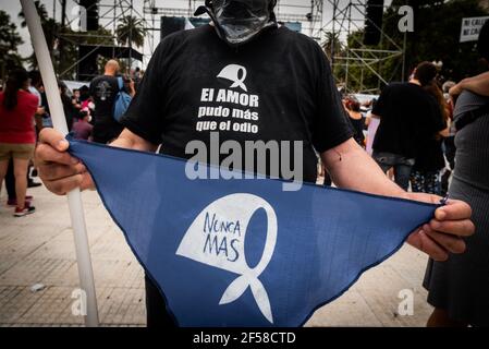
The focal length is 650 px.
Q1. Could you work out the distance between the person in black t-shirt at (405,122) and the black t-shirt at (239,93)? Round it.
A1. 2.7 meters.

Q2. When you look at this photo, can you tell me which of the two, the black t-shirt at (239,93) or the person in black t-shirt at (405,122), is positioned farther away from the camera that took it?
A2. The person in black t-shirt.

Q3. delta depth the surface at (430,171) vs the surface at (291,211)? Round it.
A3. 2.8 meters.

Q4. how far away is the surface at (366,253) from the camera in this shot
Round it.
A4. 1.8 meters.

